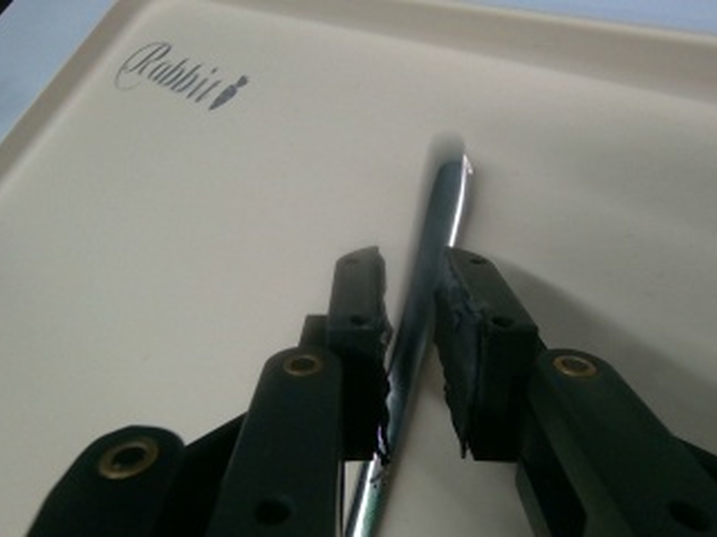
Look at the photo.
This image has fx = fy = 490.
[request] The surface at (494, 305) and the surface at (594, 265): distance (inches)? Digits only.
[reply] 2
[request] How much distance separates the camera from the surface at (494, 305) (inches)? Digits only.
[reply] 3
[request] Is the camera closer to the surface at (95, 316) than to the surface at (556, 385)? Return a boolean.
[reply] False
[request] Which one's further back, the surface at (594, 265) or the surface at (191, 298)?
[reply] surface at (191, 298)
